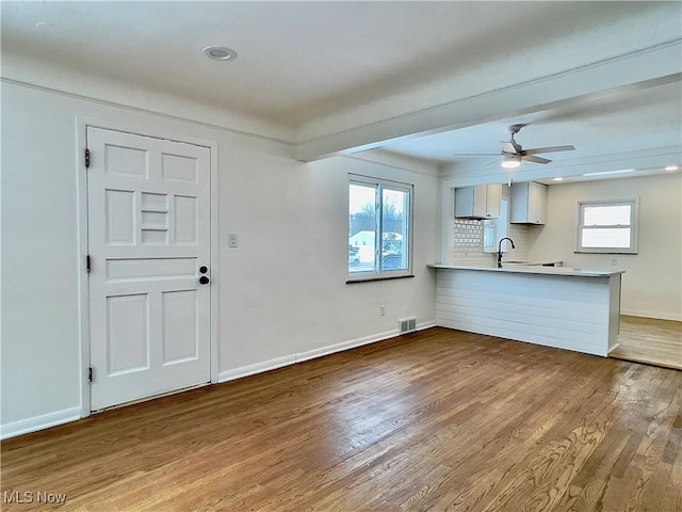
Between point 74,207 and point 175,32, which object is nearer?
point 175,32

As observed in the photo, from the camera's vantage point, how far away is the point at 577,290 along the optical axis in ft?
15.4

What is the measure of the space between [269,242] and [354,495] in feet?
8.08

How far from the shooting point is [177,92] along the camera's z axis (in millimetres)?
3100

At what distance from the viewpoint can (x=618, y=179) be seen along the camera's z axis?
698 centimetres

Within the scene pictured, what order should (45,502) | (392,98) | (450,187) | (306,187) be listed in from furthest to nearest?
(450,187), (306,187), (392,98), (45,502)

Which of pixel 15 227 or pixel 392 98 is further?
pixel 392 98

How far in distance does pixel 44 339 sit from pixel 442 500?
2681 millimetres

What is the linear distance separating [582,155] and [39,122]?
5211 mm

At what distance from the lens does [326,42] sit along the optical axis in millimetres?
2309

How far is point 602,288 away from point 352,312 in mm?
2837

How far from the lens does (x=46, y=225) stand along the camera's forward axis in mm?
2670

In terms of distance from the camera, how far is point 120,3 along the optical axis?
194 centimetres

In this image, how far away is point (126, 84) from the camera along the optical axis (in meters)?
2.93

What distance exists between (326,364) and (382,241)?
1.82m

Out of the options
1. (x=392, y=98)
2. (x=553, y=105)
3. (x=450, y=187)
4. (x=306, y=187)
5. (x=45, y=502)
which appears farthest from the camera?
(x=450, y=187)

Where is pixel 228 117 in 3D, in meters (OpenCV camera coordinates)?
(-1.00, -1.23, 3.54)

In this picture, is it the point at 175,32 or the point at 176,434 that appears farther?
the point at 176,434

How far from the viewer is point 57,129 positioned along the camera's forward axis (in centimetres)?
270

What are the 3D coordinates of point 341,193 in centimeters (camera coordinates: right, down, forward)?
(1, -72, 459)

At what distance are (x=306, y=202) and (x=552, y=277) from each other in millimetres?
3161

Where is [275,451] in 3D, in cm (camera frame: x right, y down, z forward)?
(-40, 118, 239)

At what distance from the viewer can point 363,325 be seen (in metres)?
4.90
